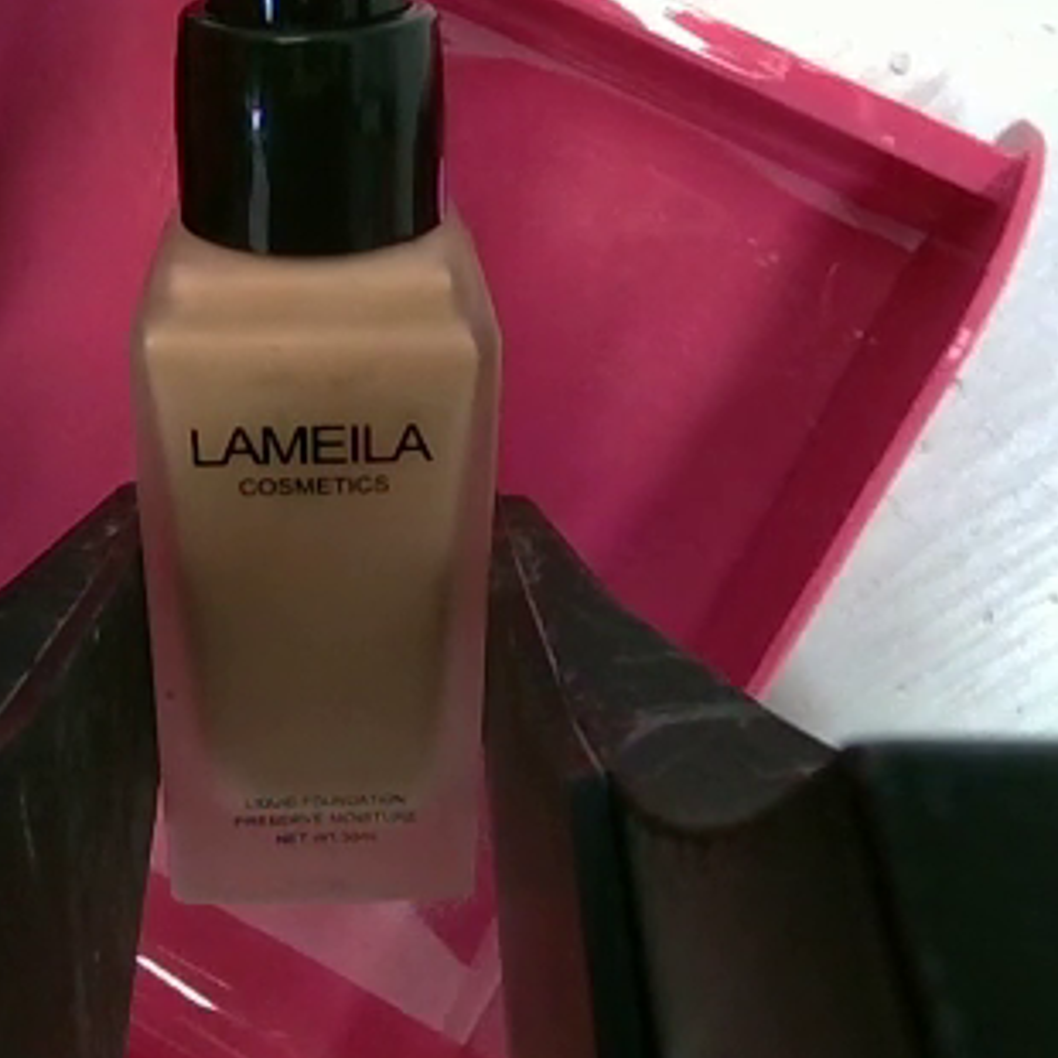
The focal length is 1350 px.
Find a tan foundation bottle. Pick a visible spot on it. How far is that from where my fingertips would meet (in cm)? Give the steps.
Where the fingertips would meet: pixel (329, 522), depth ~ 14.9 cm
Tan foundation bottle: pixel (315, 325), depth ~ 11.5 cm
Forward = object depth - fingertip depth = 11.5 - 14.9 = -3.4 cm
Right of the fingertips ~ 0.0 cm
Down from the fingertips ~ -2.1 cm
Straight-line distance = sqrt(forward**2 + right**2 + down**2) = sqrt((-3.4)**2 + 0.0**2 + (-2.1)**2) = 4.0 cm
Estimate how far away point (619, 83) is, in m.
0.17
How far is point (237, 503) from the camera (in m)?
0.12
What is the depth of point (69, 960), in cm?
9.7
